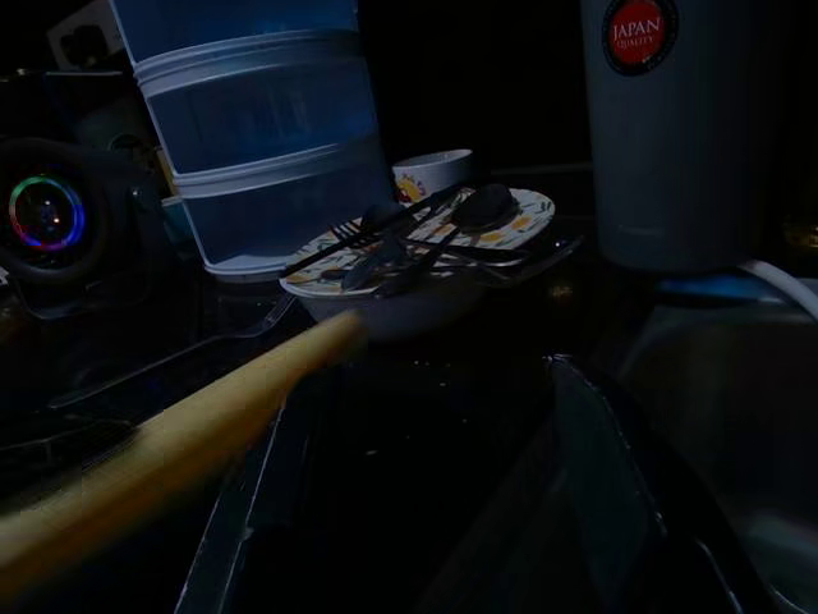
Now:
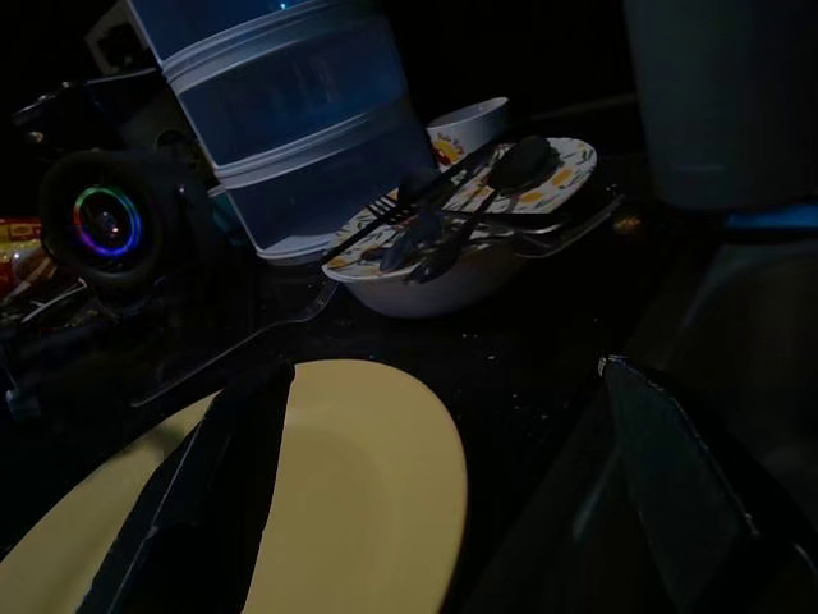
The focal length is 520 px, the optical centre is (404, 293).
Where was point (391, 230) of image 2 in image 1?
[352, 255]
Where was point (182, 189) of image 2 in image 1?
[135, 192]
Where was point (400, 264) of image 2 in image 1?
[361, 284]
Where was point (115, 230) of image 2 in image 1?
[56, 222]
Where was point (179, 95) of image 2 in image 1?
[148, 98]
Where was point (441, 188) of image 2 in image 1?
[404, 221]
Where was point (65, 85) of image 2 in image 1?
[21, 72]
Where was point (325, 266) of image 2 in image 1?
[283, 280]
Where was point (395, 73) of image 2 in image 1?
[366, 113]
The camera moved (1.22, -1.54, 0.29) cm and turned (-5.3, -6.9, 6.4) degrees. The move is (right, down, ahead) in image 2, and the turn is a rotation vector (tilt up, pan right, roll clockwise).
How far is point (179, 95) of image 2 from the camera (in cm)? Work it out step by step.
Same point in image 1: (148, 98)
Lens distortion: small
With the camera's turn undone = (148, 98) rotated by (5.3, 6.9, -6.4) degrees = (192, 80)
Parallax in y = 80 - 95 = -15 px
Pixels from centre = 80 - 293 = -213 px
Depth = (focal length × move down - pixels from centre × move ahead) / parallax = (520 × (-1.54) - (-213) × 0.29) / (-15) = (-800.8 - (-61.77)) / (-15) = -739.03 / (-15) = 49.3 cm
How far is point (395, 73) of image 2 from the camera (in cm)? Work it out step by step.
Same point in image 1: (366, 113)
Lens distortion: small
With the camera's turn undone = (366, 113) rotated by (5.3, 6.9, -6.4) degrees = (405, 60)
Parallax in y = 60 - 73 = -13 px
Pixels from centre = 60 - 293 = -233 px
Depth = (focal length × move down - pixels from centre × move ahead) / parallax = (520 × (-1.54) - (-233) × 0.29) / (-13) = (-800.8 - (-67.57)) / (-13) = -733.23 / (-13) = 56.4 cm
